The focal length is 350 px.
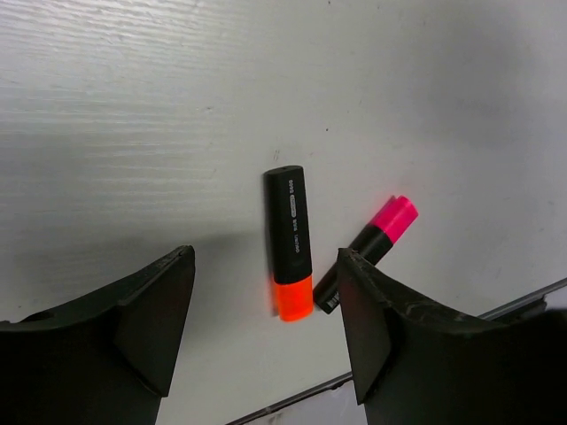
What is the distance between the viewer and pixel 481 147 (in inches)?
12.39

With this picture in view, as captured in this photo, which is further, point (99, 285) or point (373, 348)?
point (99, 285)

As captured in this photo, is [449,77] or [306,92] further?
[449,77]

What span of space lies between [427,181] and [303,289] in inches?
5.70

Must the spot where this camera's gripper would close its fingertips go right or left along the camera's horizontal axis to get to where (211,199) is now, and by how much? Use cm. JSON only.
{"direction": "left", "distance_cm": 3.1}

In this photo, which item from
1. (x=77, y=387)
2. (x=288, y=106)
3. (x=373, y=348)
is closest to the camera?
(x=77, y=387)

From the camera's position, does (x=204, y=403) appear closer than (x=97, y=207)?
No

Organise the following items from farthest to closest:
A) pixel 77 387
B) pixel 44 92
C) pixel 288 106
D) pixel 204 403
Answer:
pixel 204 403 > pixel 288 106 > pixel 44 92 > pixel 77 387

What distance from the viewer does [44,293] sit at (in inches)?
6.44

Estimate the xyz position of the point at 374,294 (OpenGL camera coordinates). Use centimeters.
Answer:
(2.6, -2.1, -9.2)

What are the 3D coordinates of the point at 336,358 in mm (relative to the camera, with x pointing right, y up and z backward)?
(52, -124, -303)

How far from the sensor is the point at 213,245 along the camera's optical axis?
203 millimetres

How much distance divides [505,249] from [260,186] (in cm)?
35.4

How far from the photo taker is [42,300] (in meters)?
0.164

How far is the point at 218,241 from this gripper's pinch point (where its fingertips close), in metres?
0.062

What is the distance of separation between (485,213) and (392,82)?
20.5 cm

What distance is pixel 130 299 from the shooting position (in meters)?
0.088

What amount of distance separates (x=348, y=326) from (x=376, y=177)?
0.154 metres

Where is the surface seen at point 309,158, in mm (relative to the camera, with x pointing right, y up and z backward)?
(21, 36, -218)

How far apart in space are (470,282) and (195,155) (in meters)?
0.354

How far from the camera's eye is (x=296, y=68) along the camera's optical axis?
19.3 cm

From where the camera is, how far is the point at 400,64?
0.232 m

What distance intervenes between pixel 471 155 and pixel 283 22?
0.220m

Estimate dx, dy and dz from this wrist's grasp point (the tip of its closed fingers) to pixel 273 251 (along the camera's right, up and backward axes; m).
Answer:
(0.003, -0.006, -0.072)

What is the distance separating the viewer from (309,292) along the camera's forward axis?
0.778ft

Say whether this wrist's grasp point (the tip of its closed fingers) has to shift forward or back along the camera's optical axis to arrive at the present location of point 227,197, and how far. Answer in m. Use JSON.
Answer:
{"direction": "forward", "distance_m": 0.048}

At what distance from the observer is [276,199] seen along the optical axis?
0.672ft
